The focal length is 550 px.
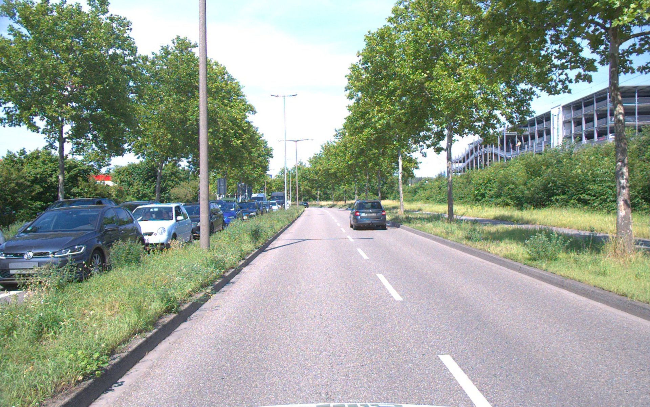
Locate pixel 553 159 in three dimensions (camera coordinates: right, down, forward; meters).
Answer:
(15.86, -2.74, 38.90)

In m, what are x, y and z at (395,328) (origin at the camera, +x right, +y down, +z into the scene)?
(0.78, 1.45, 6.50)

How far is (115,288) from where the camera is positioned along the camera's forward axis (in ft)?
24.0

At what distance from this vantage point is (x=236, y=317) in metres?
7.07

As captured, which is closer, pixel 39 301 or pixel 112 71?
pixel 39 301

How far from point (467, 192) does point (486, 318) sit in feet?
183

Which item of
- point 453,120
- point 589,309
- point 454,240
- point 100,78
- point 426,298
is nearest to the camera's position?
point 589,309

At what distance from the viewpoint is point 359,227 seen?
2680cm

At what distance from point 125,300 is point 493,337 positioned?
4383 millimetres

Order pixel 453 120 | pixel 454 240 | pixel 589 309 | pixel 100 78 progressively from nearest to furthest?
pixel 589 309 → pixel 454 240 → pixel 100 78 → pixel 453 120

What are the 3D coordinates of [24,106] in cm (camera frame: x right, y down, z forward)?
(-1230, -359, 2202)

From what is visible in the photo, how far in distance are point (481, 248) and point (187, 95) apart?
109ft

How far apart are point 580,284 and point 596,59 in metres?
7.90

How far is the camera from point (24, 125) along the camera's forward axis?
88.7 feet

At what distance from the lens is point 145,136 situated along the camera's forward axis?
36749mm

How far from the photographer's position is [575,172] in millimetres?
35766

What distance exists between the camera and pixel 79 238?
10021mm

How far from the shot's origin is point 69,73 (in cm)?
2217

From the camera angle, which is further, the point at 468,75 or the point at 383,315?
the point at 468,75

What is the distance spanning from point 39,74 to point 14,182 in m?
13.3

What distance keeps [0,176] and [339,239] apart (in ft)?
81.0

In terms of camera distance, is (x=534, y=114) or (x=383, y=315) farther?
(x=534, y=114)

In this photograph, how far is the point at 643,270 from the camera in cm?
906
